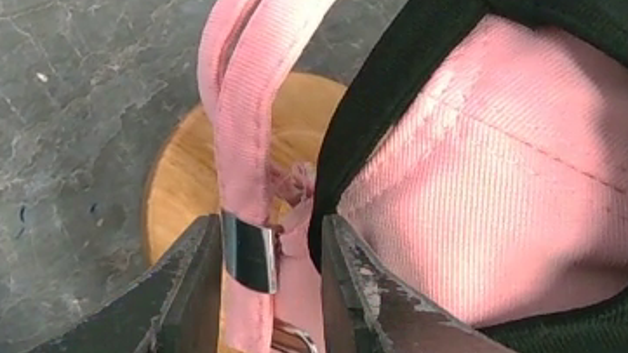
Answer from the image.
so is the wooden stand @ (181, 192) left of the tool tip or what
Yep
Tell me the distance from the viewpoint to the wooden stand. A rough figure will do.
Approx. 34 centimeters
